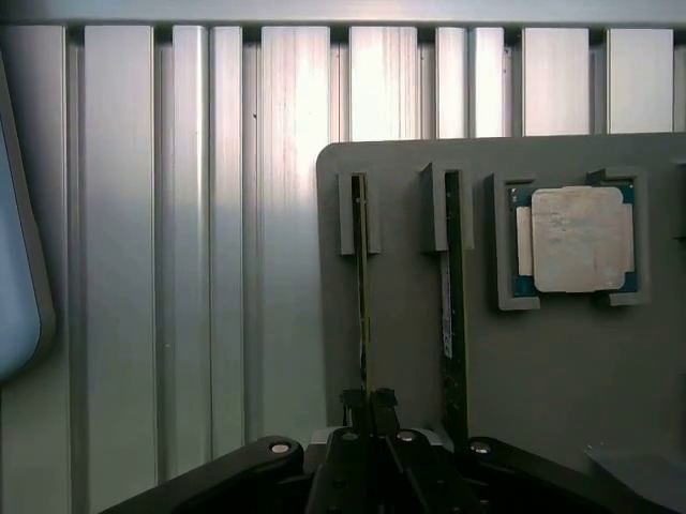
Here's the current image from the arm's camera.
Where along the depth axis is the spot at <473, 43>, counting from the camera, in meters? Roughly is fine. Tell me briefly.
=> The spot at <473, 43> is at a depth of 0.19 meters.
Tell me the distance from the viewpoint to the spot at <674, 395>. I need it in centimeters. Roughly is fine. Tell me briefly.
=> The depth of the spot at <674, 395> is 19 centimeters.
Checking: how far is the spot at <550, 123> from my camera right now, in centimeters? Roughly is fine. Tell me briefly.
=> The range from the camera to the spot at <550, 123> is 19 centimeters.
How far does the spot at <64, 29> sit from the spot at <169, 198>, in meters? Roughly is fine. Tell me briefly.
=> distance from the spot at <169, 198> to the spot at <64, 29> is roughly 0.09 meters
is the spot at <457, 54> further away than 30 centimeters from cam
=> no
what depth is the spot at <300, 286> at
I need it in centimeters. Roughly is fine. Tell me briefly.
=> In camera coordinates, the spot at <300, 286> has a depth of 19 centimeters.
